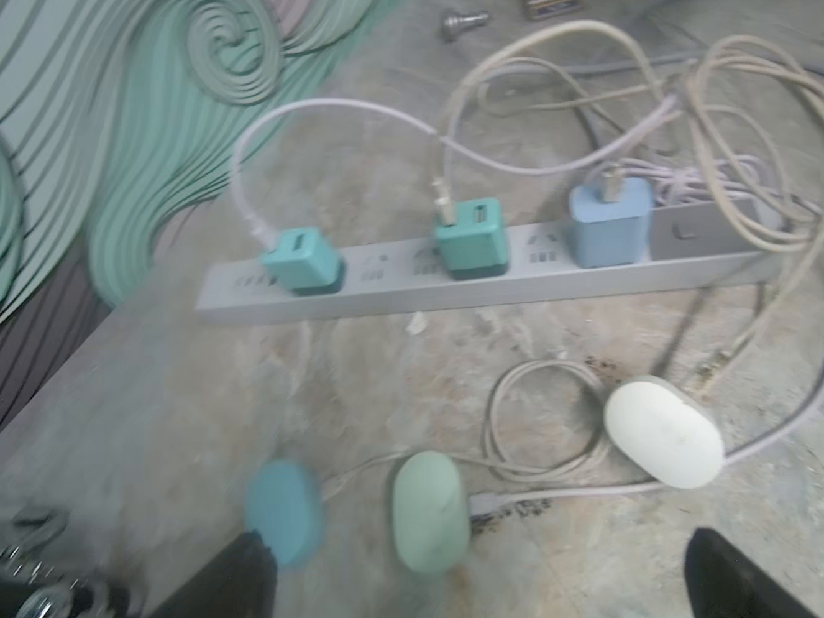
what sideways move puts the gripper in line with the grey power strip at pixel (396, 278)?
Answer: 5.7 centimetres left, roughly.
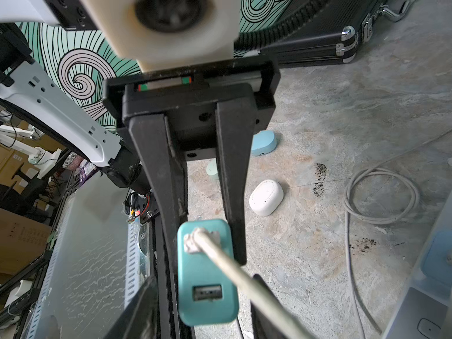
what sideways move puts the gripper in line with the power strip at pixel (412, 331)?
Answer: 18.5 centimetres right, roughly.
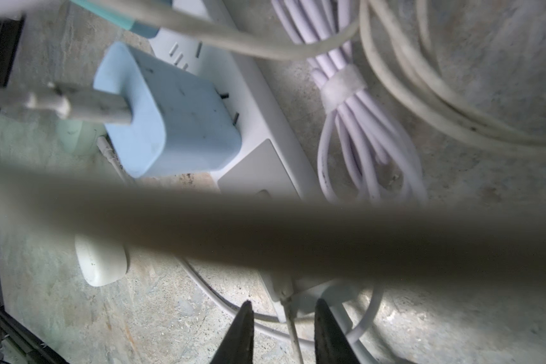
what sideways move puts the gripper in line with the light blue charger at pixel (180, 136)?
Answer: 3.5 centimetres left, roughly.
